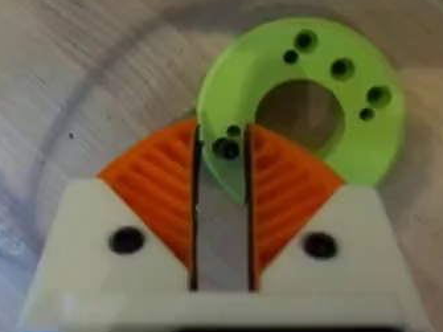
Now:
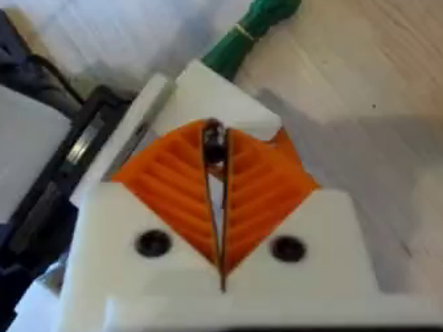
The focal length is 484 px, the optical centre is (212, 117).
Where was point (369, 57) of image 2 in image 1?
[46, 61]
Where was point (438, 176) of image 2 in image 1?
hidden
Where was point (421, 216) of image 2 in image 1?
hidden
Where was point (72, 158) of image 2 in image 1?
out of view
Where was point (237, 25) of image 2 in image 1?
out of view
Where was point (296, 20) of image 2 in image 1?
out of view
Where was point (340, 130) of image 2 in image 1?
[32, 178]
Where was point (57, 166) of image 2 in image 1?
out of view
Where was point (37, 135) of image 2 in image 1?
out of view
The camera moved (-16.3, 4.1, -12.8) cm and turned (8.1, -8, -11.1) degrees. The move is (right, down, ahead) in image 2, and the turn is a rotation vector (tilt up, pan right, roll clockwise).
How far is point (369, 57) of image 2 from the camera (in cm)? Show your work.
Match in image 1: (46, 61)
Lens distortion: small
With the camera's turn undone = (46, 61) rotated by (-8.1, 8, 11.1) degrees = (126, 107)
Disparity in x = 126 − 369 = -243 px
Pixels from centre = 126 − 212 = -86 px
Depth = (focal length × move right − pixels from centre × move ahead) / disparity = (484 × (-16.3) − (-86) × (-12.8)) / (-243) = (-7889.2 − 1100.8) / (-243) = -8990 / (-243) = 37.0 cm
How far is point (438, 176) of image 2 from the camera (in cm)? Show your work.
Match in image 1: hidden, so can't triangulate
Estimated depth ≈ 35.9 cm
